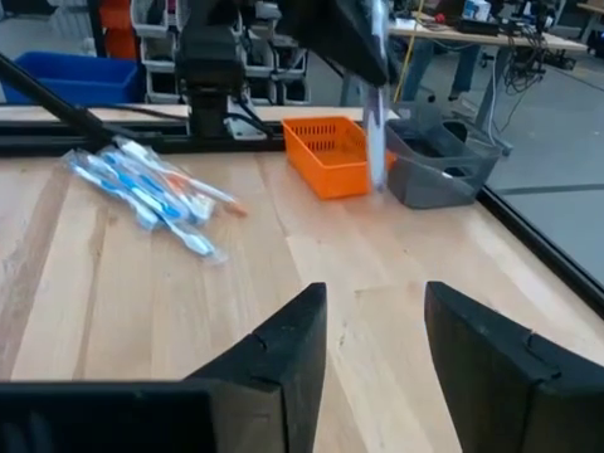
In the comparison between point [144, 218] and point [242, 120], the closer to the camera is point [144, 218].
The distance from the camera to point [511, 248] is 0.491 m.
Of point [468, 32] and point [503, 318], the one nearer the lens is point [503, 318].
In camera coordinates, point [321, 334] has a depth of 0.088 m.
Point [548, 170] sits 2.695 m from the camera.
